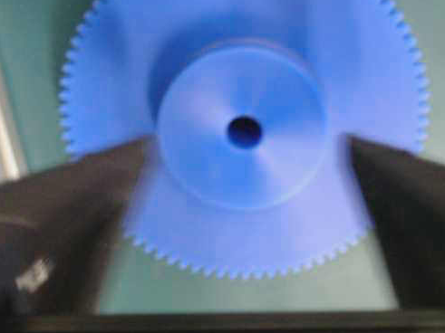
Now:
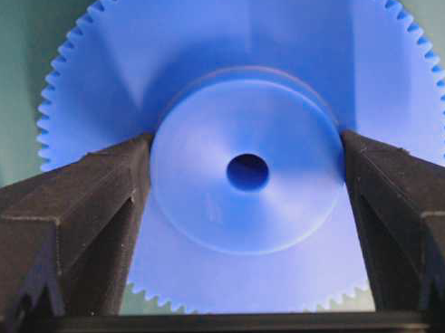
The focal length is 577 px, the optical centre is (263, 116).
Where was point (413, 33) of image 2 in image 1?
[384, 5]
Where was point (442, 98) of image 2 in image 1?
[415, 63]
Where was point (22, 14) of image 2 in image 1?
[46, 0]
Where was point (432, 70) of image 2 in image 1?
[404, 38]
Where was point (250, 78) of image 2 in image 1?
[243, 45]
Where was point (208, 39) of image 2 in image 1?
[207, 14]
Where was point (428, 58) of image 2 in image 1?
[400, 27]
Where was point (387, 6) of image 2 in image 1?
out of view
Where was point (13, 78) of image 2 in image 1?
[38, 57]
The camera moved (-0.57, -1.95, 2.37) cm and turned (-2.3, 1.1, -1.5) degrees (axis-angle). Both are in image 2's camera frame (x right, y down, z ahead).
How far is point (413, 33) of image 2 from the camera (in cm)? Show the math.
In image 1: (384, 5)
Lens distortion: small
Without the rotation = (384, 5) rotated by (2.3, -1.1, 1.5) degrees = (377, -16)
Shift in y = -16 − 33 = -49 px
Pixels from centre = -16 − 116 = -132 px
Depth = (focal length × move down − pixels from centre × move ahead) ÷ shift = (577 × (-1.95) − (-132) × 2.37) ÷ (-49) = (-1125.15 − (-312.84)) ÷ (-49) = -812.31 ÷ (-49) = 16.6 cm
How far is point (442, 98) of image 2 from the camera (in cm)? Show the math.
In image 1: (415, 63)
Lens distortion: small
Without the rotation = (415, 63) rotated by (2.3, -1.1, 1.5) degrees = (405, 44)
Shift in y = 44 − 98 = -54 px
Pixels from centre = 44 − 116 = -72 px
Depth = (focal length × move down − pixels from centre × move ahead) ÷ shift = (577 × (-1.95) − (-72) × 2.37) ÷ (-54) = (-1125.15 − (-170.64)) ÷ (-54) = -954.51 ÷ (-54) = 17.7 cm
